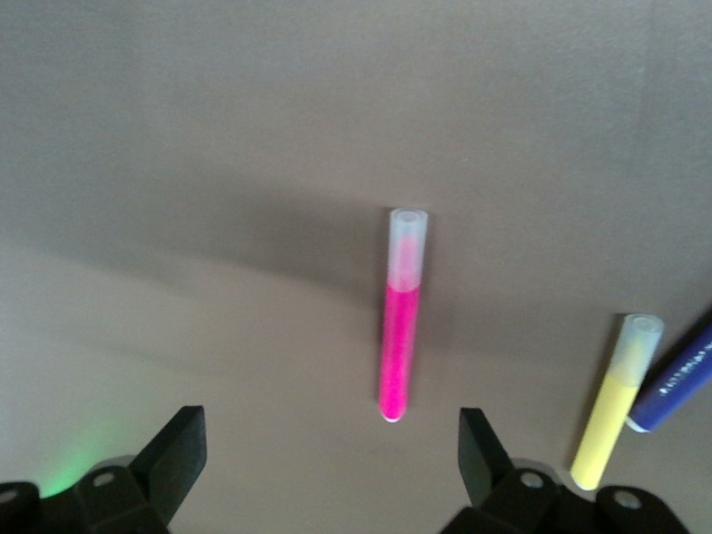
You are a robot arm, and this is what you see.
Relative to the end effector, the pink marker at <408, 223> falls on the right.
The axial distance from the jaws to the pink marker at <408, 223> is 25 mm.
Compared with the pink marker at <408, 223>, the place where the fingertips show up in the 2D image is lower.
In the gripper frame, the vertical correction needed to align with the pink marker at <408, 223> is 81 mm up.
